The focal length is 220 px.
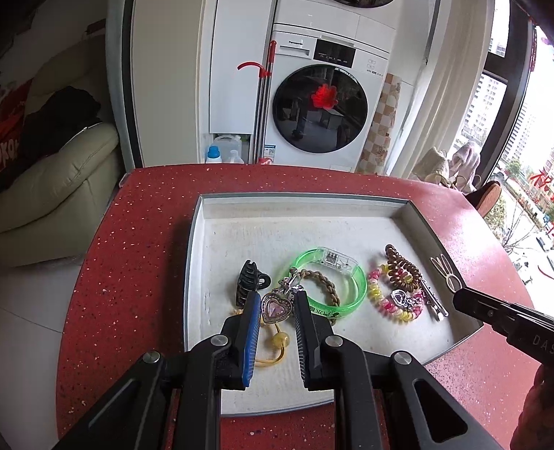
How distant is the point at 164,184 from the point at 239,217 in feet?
0.472

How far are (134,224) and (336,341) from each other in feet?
0.881

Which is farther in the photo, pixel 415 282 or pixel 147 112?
pixel 147 112

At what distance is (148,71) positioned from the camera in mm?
555

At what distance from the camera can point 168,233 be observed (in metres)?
0.240

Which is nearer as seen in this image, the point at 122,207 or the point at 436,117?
the point at 122,207

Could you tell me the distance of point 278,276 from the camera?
0.212 metres

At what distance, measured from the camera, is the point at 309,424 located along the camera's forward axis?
0.385ft

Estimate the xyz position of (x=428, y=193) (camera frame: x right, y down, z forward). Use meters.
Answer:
(0.326, -0.073, 0.400)

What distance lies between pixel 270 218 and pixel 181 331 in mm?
162

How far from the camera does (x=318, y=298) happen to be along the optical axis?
0.650 feet

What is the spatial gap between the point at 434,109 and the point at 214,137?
3.868ft

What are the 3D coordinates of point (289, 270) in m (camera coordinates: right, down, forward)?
(0.012, 0.042, 0.202)

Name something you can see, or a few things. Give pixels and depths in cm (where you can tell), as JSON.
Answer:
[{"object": "green bangle", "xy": [349, 308]}, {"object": "red counter", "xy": [130, 246], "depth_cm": 21.9}, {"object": "pink heart pendant", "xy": [275, 309], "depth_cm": 12.5}]

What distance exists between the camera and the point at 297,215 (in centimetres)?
27.7

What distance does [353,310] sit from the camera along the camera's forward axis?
0.179 m

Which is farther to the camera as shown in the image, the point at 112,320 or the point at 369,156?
the point at 369,156

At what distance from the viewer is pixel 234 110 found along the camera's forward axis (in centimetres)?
101.4
